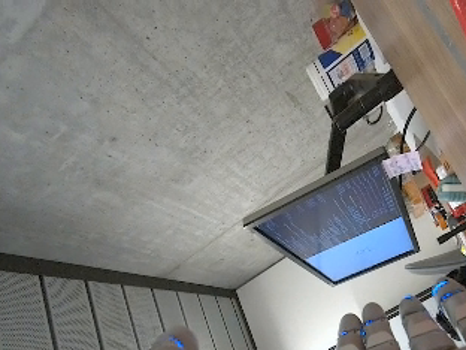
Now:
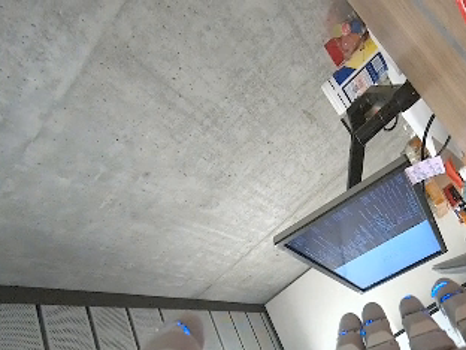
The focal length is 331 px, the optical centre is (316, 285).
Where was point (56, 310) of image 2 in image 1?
[4, 277]
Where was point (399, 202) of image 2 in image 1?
[375, 195]
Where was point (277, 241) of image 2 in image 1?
[246, 223]
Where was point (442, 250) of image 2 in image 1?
[415, 249]
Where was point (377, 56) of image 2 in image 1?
[364, 43]
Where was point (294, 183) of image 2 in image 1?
[274, 167]
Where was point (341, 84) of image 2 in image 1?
[326, 68]
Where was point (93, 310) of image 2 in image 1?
[47, 280]
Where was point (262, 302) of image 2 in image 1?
[233, 288]
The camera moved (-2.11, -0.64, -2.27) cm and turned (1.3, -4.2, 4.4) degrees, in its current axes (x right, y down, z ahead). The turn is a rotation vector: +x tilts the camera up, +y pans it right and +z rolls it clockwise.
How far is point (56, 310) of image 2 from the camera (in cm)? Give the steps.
Same point in image 1: (4, 277)
Lens distortion: small
With the camera's turn undone = (4, 277) rotated by (-1.3, 4.2, -4.4) degrees = (47, 306)
Shift in x = 47 - 56 = -9 px, too small to triangulate
Estimated depth ≈ 145.0 cm
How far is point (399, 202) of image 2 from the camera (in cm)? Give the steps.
Same point in image 1: (375, 195)
Lens distortion: small, but non-square pixels can throw off triangulation
Estimated depth ≈ 83.6 cm
